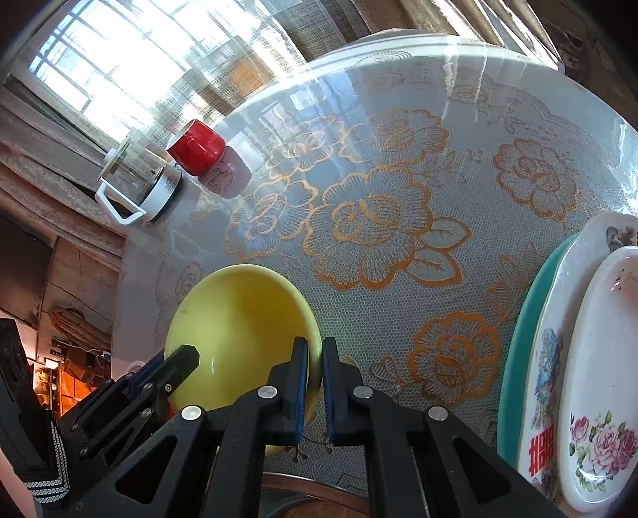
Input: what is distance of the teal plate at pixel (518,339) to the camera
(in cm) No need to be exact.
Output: 9 cm.
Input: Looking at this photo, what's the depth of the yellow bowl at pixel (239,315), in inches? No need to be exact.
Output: It's about 7 in away.
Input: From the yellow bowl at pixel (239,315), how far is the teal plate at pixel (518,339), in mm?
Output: About 178 mm.
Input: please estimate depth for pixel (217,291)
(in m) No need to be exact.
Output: Roughly 0.16 m.
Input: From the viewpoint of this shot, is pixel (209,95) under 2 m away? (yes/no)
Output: Yes
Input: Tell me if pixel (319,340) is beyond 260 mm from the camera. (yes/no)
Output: No
